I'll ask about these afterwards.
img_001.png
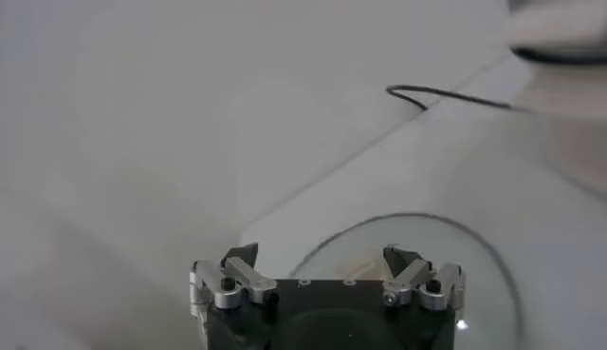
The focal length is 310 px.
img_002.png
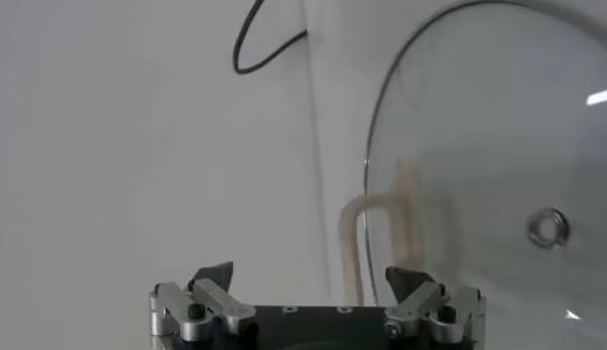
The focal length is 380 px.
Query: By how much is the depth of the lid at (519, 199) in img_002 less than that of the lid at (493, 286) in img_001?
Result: 109 millimetres
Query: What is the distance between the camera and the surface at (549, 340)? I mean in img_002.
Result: 162 millimetres
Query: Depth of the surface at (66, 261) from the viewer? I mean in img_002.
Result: 500 millimetres
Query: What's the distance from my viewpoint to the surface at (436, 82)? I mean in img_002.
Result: 227 millimetres
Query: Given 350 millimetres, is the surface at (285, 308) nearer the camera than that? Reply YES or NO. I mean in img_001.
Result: YES
